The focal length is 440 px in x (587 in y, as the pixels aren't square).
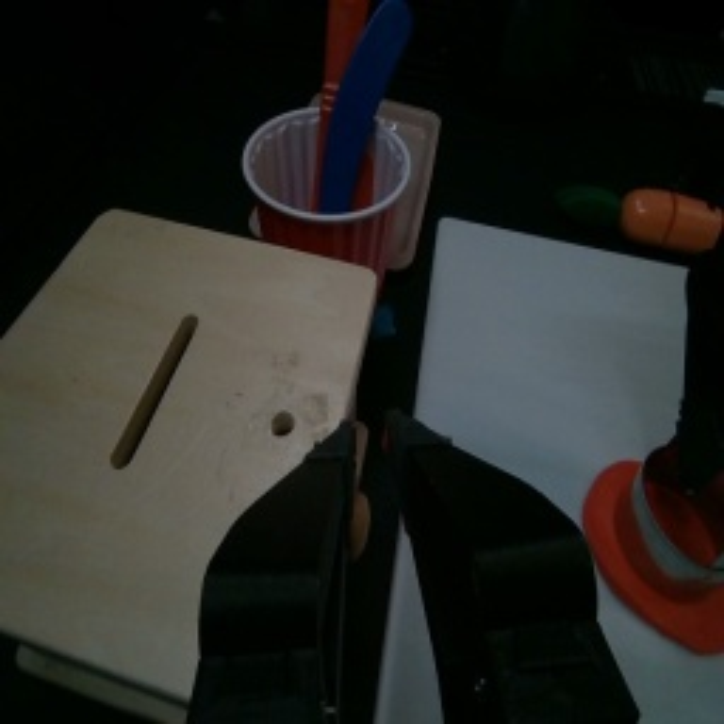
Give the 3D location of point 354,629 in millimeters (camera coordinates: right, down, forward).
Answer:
(-3, 102, 226)

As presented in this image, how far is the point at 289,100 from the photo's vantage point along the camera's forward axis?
502 millimetres

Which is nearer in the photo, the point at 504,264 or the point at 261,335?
the point at 261,335

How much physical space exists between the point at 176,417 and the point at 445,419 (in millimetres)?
180

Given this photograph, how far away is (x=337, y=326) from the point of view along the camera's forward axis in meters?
0.185

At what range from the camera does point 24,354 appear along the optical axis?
170 mm

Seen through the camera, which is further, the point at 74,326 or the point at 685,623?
the point at 685,623

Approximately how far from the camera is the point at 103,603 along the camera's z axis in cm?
12.9

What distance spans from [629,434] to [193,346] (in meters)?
0.271

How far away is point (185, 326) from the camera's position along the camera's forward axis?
182 millimetres

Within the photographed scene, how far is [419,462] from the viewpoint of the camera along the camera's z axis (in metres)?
0.106

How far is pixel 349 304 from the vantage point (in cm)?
19.2

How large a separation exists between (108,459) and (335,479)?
0.095 metres

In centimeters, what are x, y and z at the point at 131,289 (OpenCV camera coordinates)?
(-10.0, -2.4, 19.0)

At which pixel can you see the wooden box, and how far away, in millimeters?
(255, 312), 187 millimeters

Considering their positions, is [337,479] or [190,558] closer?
[337,479]

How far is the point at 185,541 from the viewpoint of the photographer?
138mm

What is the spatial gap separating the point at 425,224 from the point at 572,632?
349 millimetres
